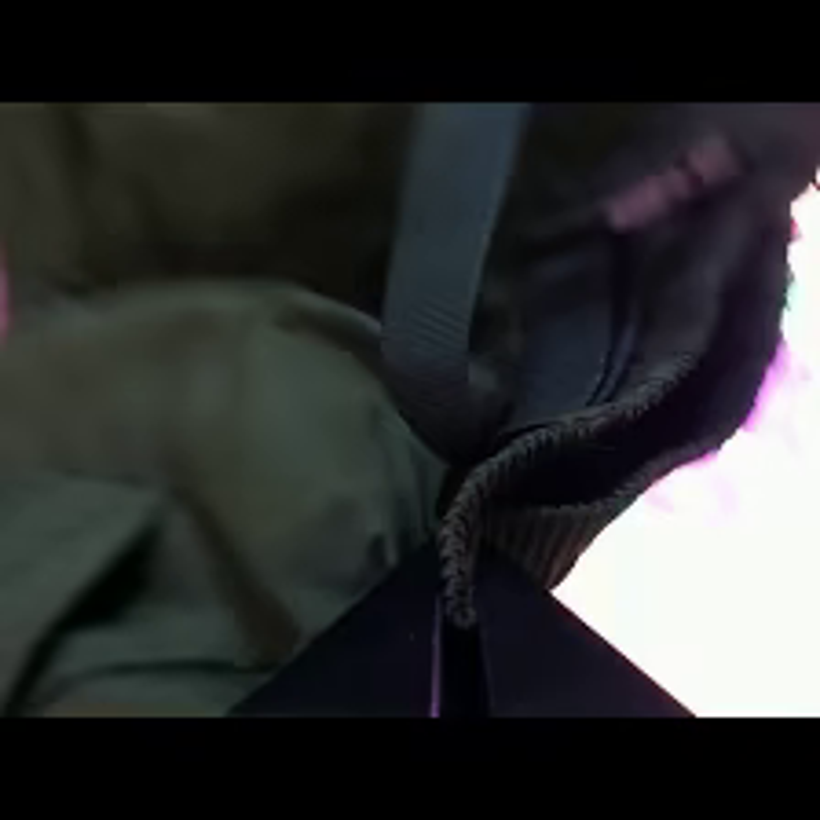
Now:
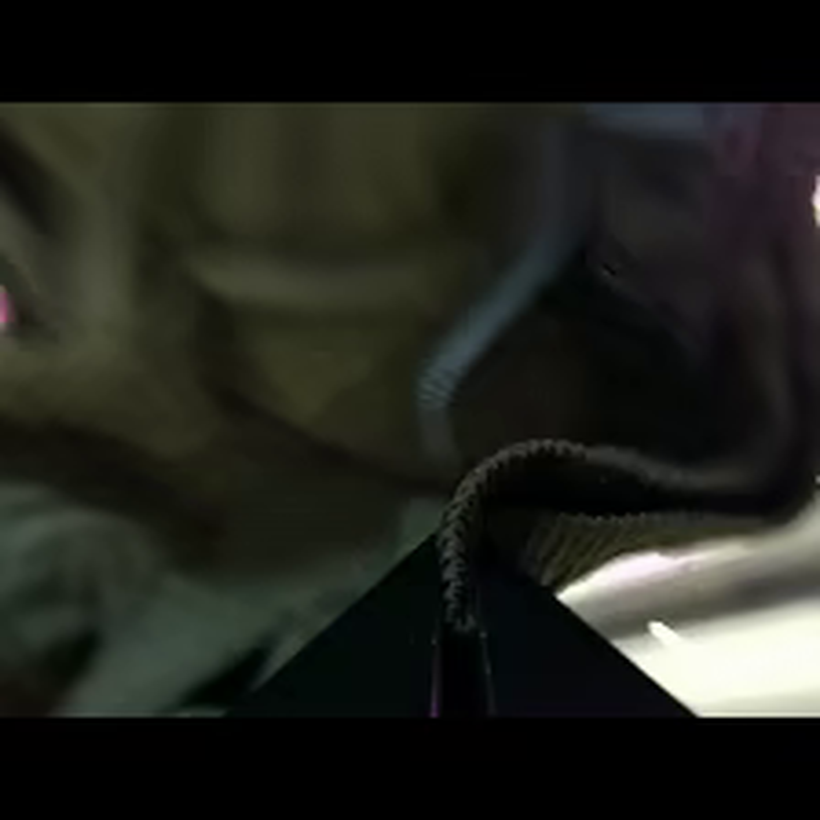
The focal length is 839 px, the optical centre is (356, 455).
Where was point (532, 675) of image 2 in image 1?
on the gripper
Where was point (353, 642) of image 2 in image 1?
on the gripper
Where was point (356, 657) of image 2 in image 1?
on the gripper
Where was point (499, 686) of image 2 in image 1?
on the gripper
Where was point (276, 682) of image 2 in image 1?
on the gripper
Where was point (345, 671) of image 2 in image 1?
on the gripper
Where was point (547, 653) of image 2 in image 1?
on the gripper
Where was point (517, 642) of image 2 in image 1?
on the gripper
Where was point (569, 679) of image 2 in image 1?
on the gripper
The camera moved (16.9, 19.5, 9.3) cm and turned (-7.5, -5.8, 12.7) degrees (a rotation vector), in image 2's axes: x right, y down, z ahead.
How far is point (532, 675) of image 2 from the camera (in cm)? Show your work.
In image 1: it moves with the camera, so can't triangulate
Depth by eye ≈ 10.7 cm
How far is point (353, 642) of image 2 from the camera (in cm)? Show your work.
In image 1: it moves with the camera, so can't triangulate
Depth by eye ≈ 11.6 cm
